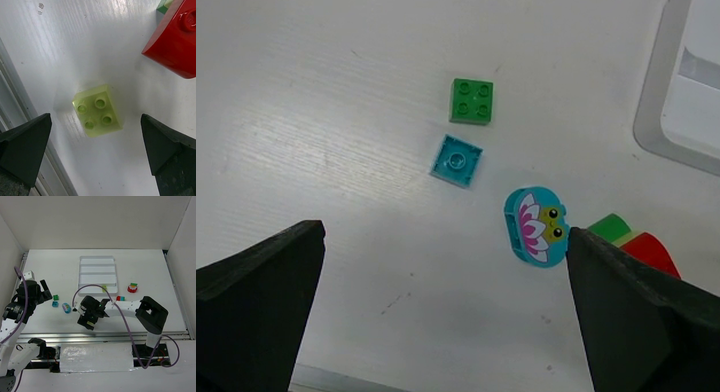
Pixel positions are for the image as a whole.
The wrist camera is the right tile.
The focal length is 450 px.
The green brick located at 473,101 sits 35.5 cm from the camera.
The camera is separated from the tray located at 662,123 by 35.4 cm.
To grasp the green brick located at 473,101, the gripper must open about 3.3 cm.
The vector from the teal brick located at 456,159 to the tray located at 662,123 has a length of 16.6 cm.
